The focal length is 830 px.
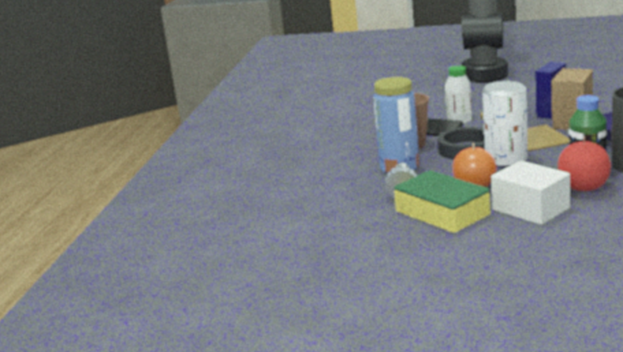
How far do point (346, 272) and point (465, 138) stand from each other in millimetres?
461

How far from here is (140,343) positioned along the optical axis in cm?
93.5

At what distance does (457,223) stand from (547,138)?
1.188 feet

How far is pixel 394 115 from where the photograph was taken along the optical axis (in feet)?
4.091

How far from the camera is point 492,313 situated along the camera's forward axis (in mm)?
896

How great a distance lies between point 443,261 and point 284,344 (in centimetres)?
23.7

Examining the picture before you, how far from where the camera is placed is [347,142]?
4.768 ft

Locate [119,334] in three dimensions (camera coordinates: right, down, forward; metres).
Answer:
(-0.210, 0.175, 0.956)

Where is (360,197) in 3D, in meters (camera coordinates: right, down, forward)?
(0.072, 0.031, 1.228)

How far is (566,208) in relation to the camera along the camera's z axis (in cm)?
110.5

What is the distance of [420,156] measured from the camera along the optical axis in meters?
1.353

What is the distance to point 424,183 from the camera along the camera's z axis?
114.8cm

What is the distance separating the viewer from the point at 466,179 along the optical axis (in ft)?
3.860

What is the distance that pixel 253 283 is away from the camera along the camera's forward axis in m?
1.027

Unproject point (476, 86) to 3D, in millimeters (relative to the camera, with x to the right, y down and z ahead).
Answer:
(338, -184, 1680)
